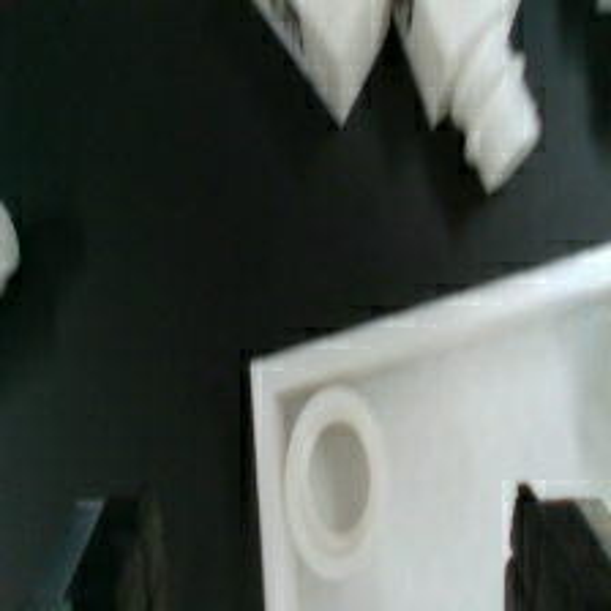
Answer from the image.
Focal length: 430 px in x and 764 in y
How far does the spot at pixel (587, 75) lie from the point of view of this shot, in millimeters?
168 mm
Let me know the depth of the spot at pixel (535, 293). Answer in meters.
0.132 m
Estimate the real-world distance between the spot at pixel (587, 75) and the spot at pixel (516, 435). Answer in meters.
0.084 m
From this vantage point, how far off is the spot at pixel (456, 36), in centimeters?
14.5 cm
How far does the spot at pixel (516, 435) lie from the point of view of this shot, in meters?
0.156 m
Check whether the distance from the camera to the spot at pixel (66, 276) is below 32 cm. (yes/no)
yes
